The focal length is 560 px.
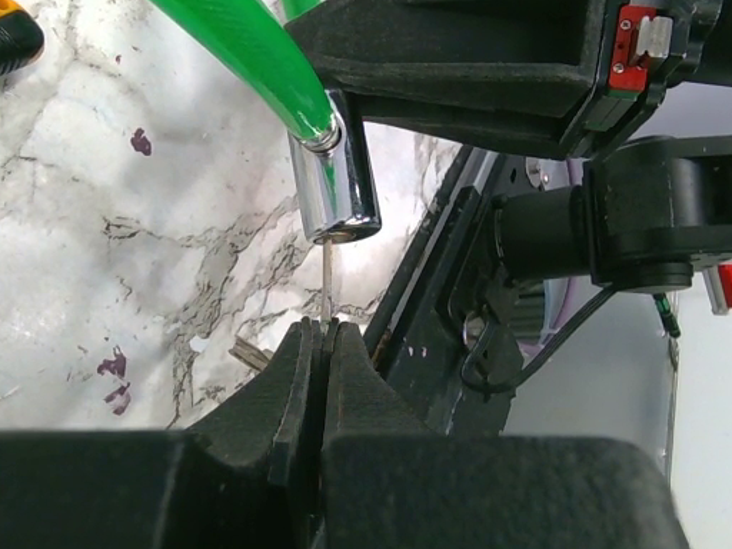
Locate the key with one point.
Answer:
(326, 280)

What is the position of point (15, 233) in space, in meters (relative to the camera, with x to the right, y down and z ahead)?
(-0.105, -0.012, 0.163)

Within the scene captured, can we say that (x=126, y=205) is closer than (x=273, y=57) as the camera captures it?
No

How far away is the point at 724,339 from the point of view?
2469mm

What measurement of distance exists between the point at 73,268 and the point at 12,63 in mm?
62

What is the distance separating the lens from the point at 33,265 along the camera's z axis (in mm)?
166

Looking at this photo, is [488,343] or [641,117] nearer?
[641,117]

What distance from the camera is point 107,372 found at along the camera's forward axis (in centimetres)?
18.1

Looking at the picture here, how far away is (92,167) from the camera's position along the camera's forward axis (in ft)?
0.601

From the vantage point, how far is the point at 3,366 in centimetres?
15.7

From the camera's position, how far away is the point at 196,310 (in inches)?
8.28

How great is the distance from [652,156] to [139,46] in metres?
0.272

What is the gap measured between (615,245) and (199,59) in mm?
245

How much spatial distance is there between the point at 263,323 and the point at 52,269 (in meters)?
0.088

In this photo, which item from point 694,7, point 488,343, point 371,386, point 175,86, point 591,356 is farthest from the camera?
point 591,356

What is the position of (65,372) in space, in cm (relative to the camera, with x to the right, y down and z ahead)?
(-9.3, 3.0, 17.0)

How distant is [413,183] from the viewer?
1.116 feet

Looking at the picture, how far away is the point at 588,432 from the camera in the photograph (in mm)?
537
